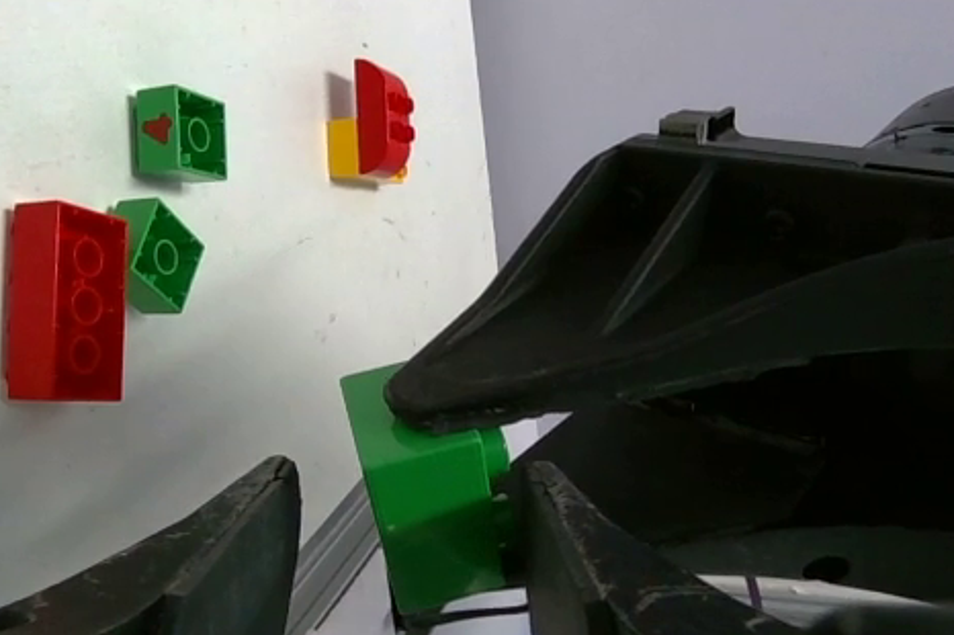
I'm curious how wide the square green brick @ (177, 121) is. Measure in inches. 1.5 inches
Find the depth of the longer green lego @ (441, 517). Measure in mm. 132 millimetres
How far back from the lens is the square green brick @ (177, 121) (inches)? 12.0 inches
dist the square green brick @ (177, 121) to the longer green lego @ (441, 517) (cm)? 23.4 centimetres
